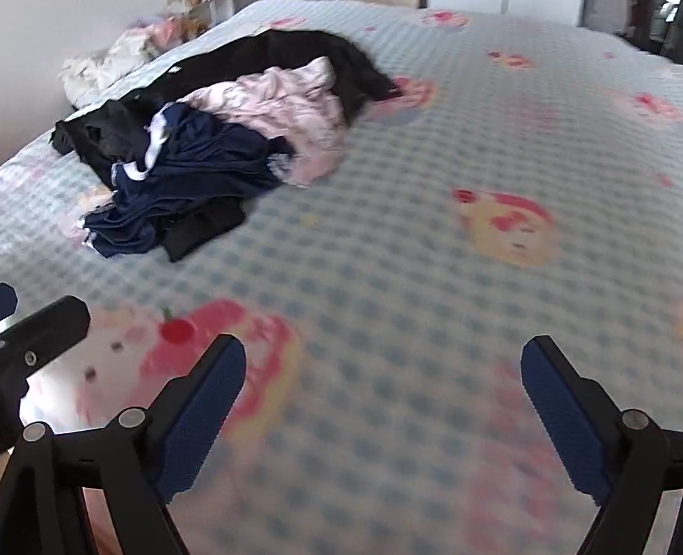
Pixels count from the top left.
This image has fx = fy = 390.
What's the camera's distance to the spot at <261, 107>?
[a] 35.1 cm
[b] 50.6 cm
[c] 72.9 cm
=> [b] 50.6 cm
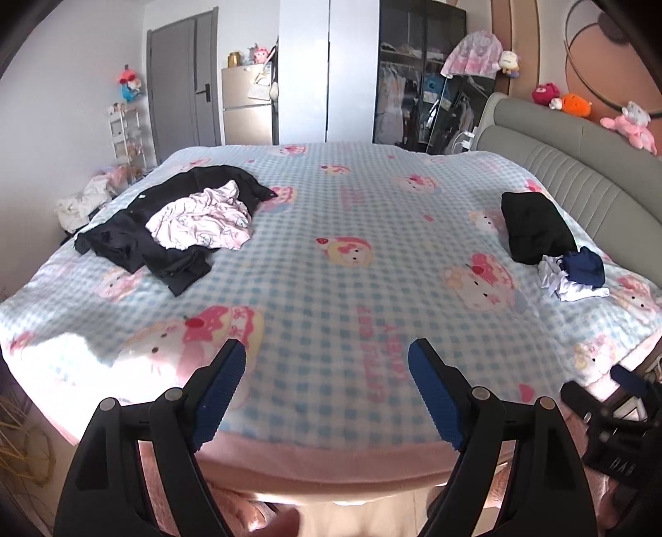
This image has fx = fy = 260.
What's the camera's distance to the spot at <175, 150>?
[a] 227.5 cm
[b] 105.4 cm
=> [a] 227.5 cm
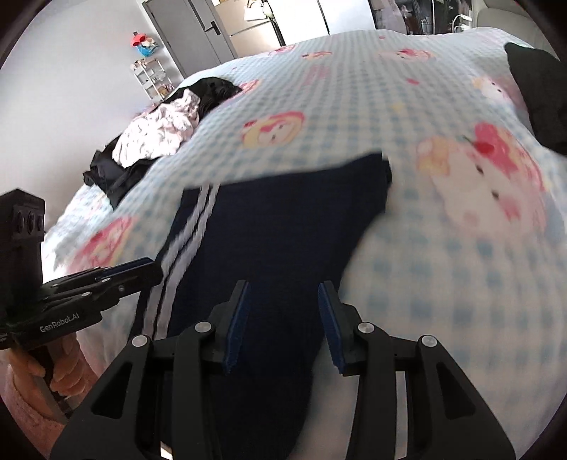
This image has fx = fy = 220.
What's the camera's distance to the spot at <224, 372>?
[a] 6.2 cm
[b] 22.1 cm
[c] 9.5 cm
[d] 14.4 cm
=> [a] 6.2 cm
